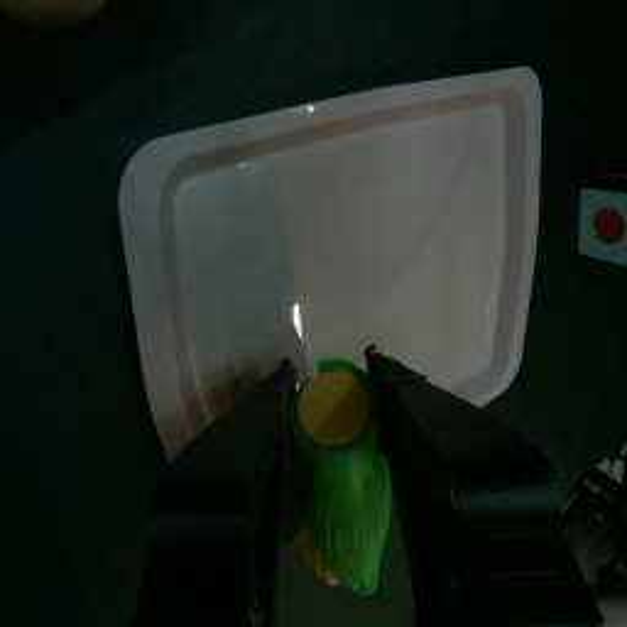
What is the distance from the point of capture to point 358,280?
0.18 m

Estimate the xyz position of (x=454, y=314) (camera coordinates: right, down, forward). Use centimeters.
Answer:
(8.0, -0.1, 22.1)

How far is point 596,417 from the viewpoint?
362 mm

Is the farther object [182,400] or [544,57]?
[544,57]

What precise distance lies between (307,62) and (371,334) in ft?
0.33

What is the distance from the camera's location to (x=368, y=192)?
0.576 ft

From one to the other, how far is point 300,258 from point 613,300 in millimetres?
298

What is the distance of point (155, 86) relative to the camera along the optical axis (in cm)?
13.2

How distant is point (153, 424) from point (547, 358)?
0.925 ft

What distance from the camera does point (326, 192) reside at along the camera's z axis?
166 mm

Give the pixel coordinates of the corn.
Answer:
(339, 464)

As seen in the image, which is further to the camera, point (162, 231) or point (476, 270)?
point (476, 270)

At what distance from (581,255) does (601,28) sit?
0.11 meters

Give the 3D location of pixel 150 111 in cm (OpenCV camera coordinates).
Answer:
(-5.7, -5.4, 13.3)

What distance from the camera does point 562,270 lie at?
0.27 m

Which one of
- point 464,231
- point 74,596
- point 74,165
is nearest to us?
point 74,165

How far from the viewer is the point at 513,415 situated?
0.29 metres

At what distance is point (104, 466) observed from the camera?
0.15 metres
